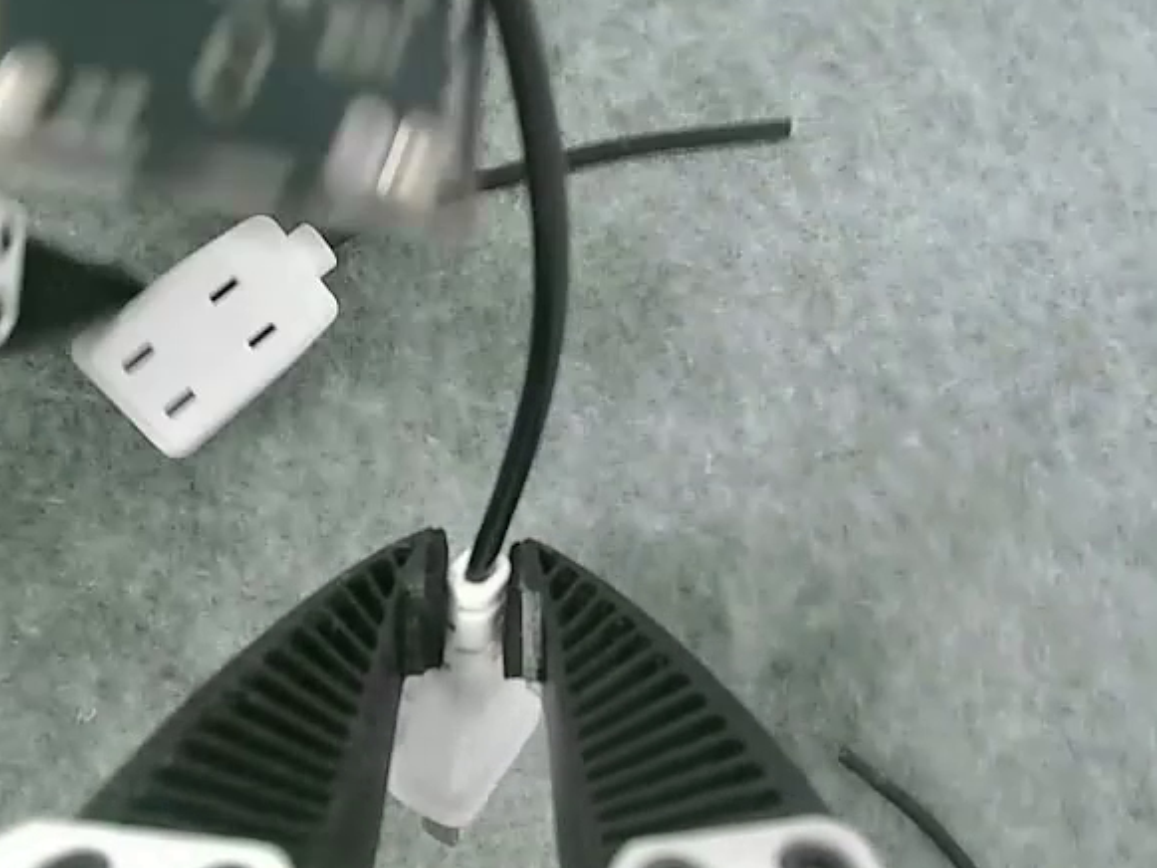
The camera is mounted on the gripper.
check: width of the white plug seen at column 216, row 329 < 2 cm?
No
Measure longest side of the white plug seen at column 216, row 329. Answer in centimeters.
5.5 cm
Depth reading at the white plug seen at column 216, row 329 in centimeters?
18.7 cm
